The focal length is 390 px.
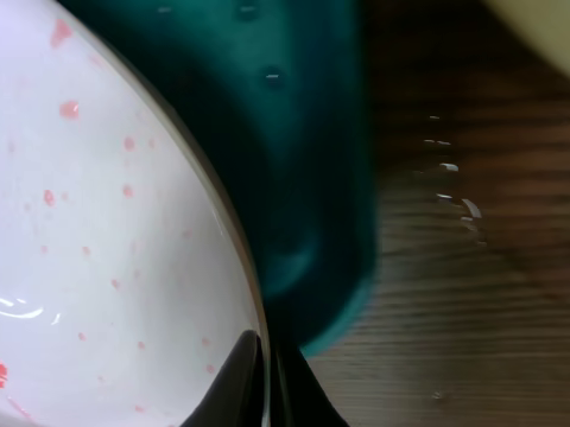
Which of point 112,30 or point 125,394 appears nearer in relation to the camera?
point 112,30

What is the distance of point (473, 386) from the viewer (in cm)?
12.8

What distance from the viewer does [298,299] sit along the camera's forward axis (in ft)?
0.369

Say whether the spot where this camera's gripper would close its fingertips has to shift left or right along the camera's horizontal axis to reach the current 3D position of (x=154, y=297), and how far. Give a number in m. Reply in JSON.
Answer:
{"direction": "left", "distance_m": 0.034}

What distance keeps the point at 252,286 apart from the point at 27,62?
0.084 metres

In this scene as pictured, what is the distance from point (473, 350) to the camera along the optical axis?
12.0cm

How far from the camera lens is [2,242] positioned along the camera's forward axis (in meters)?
0.117

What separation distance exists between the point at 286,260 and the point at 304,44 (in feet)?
0.183

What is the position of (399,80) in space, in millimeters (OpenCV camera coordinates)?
(24, -28, 83)

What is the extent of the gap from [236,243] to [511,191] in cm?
7.0

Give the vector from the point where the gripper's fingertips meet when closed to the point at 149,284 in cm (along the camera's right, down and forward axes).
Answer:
(-3.6, -1.3, 1.9)

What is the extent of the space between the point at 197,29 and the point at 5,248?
9.3 centimetres

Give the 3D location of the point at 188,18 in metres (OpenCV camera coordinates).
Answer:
(-0.021, -0.043, 0.084)

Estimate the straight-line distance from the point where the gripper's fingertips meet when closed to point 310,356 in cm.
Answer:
4.2

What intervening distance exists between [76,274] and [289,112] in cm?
8.3

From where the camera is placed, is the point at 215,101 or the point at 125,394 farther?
the point at 125,394

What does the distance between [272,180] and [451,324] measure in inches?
2.69

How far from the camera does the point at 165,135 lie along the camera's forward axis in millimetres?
97

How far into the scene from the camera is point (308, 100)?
88 mm

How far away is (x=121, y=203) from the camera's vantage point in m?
0.105

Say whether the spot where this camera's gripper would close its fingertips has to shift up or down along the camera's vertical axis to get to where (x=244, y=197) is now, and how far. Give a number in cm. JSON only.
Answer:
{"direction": "up", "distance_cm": 3.9}

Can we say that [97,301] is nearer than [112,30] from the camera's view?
No

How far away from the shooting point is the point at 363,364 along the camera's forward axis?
0.131 m

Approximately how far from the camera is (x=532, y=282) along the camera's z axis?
0.104 meters

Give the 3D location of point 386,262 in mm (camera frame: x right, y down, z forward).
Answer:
(28, 14, 108)
